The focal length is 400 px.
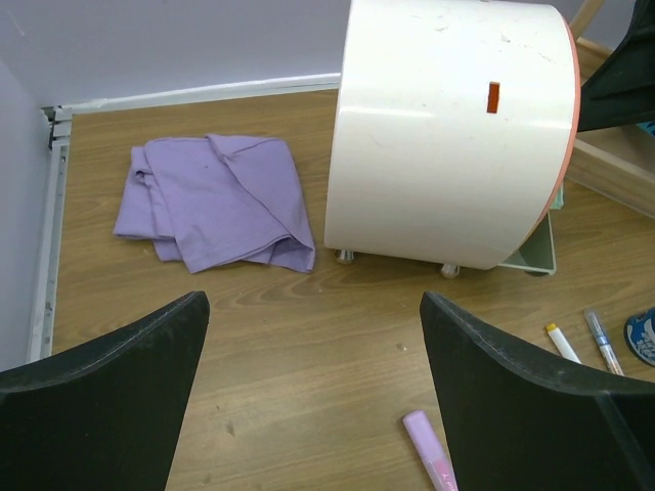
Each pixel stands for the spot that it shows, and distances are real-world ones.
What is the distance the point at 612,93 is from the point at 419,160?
17.3 centimetres

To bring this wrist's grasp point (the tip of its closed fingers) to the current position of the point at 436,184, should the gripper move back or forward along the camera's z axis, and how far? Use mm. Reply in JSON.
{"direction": "forward", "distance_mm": 151}

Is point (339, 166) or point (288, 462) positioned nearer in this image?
point (339, 166)

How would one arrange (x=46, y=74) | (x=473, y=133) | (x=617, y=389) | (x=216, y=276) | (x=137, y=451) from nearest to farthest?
(x=617, y=389)
(x=137, y=451)
(x=473, y=133)
(x=216, y=276)
(x=46, y=74)

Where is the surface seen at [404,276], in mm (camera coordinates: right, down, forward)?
(89, 31, 478)

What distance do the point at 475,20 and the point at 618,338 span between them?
1.285 ft

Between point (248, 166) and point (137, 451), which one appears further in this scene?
point (248, 166)

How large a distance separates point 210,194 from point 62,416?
422mm

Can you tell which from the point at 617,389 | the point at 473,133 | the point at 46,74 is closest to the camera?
the point at 617,389

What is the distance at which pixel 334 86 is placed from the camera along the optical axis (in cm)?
62.2

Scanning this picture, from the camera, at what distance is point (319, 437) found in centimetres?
39.3

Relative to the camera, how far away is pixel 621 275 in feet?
1.637

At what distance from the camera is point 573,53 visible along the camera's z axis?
0.287m

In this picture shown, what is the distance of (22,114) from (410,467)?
0.641 meters

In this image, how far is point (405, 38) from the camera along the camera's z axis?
287 mm

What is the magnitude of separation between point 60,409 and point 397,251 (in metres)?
0.333

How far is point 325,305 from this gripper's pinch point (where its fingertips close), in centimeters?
30.9

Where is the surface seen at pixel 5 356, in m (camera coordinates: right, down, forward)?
(-0.339, 0.111, 0.414)

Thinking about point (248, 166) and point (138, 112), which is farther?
point (138, 112)

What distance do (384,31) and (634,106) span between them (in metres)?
0.205

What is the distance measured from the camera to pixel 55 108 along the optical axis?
57.3cm

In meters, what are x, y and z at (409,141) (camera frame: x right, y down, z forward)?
(0.057, -0.078, 0.286)

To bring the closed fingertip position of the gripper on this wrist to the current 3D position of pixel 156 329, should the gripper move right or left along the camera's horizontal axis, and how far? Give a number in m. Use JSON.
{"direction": "left", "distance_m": 0.040}

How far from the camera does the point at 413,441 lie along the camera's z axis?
386mm

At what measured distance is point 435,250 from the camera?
367 millimetres

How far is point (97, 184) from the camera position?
505 mm

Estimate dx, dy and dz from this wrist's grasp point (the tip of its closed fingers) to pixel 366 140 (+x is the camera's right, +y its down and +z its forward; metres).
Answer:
(0.033, -0.098, 0.139)
